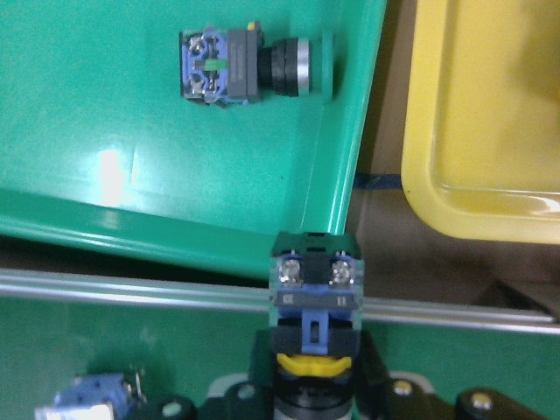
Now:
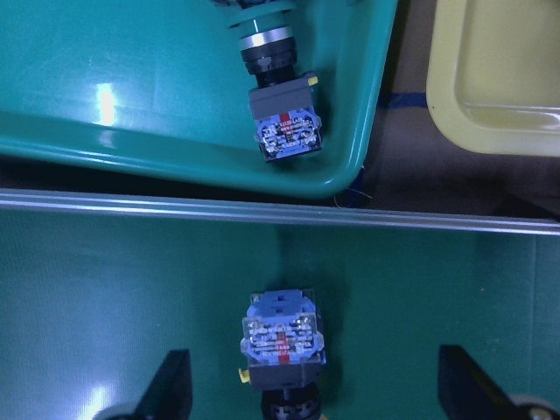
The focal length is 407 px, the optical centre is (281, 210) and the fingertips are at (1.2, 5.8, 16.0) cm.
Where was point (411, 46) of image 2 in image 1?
[388, 131]
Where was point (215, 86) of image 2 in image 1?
[193, 164]
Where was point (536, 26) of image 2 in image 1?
[512, 112]
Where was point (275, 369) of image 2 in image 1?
out of view
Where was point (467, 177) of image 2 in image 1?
[451, 259]
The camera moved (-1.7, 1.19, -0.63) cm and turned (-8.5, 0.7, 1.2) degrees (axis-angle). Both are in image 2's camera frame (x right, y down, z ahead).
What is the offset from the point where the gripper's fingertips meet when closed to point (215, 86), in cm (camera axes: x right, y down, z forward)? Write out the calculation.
Same point in image 1: (193, 164)
Lens distortion: small
Without the rotation = (193, 164) rotated by (8.5, -0.7, -1.2) degrees = (184, 103)
Parallax in x = 184 − 215 = -31 px
Pixels from centre = 184 − 281 = -97 px
Depth = (focal length × move right − pixels from centre × move ahead) / parallax = (407 × (-1.7) − (-97) × (-0.63)) / (-31) = (-691.9 − 61.11) / (-31) = -753.01 / (-31) = 24.3 cm
Right of the camera = (x − centre x) × depth / focal length = (215 − 281) × 24.3 / 407 = -3.9 cm
Down from the camera = (y − centre y) × depth / focal length = (86 − 210) × 24.3 / 407 = -7.4 cm
From the fingertips = (right, down, depth) − fingertips = (-3.9, -7.4, 24.3) − (1.2, 5.8, 16.0) = (-5.1, -13.2, 8.3) cm
If I closed now, would that point be between the fingertips? no
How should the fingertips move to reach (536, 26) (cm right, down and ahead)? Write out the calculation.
Same point in image 1: (512, 112)
Lens distortion: small, but the shift is too small to rely on once the turn is undone
Estimated depth ≈ 22.3 cm
Right of the camera = (x − centre x) × depth / focal length = (536 − 281) × 22.3 / 407 = 14.0 cm
Down from the camera = (y − centre y) × depth / focal length = (26 − 210) × 22.3 / 407 = -10.1 cm
From the fingertips = (right, down, depth) − fingertips = (14.0, -10.1, 22.3) − (1.2, 5.8, 16.0) = (12.8, -15.9, 6.3) cm
If I closed now, would that point be between the fingertips? no
